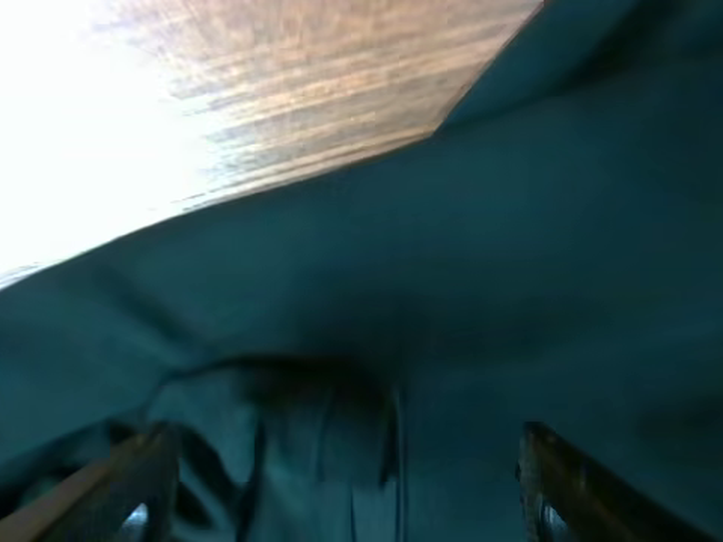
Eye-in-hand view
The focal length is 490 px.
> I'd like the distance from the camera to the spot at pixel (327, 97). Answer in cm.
14.6cm.
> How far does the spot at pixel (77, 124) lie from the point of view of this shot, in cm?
14.6cm.
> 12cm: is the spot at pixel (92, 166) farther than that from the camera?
Yes.
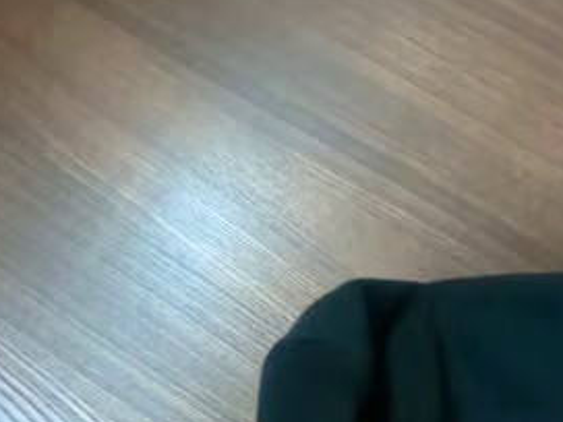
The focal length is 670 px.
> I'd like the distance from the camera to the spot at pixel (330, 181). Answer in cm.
47.5cm.
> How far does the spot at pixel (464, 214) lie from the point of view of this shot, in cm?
46.0cm.
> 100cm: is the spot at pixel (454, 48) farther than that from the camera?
No.
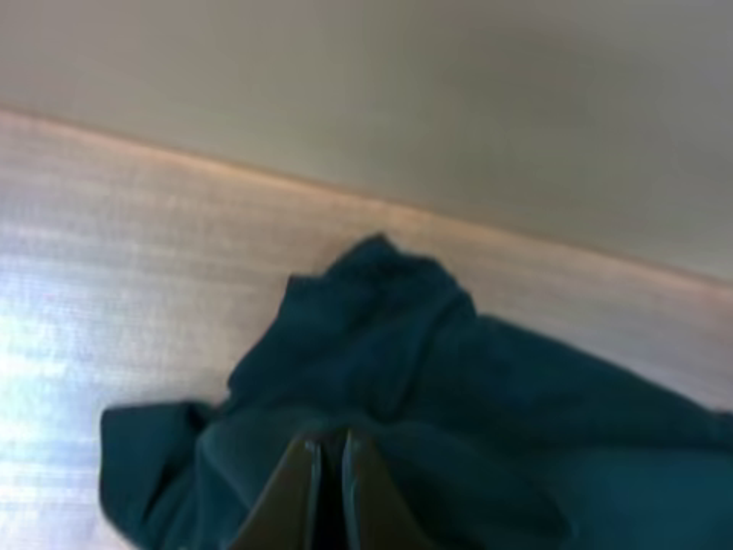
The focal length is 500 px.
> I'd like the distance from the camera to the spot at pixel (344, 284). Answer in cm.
39.6cm.
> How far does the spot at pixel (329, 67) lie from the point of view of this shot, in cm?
29.7cm.
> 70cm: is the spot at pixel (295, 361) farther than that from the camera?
No.
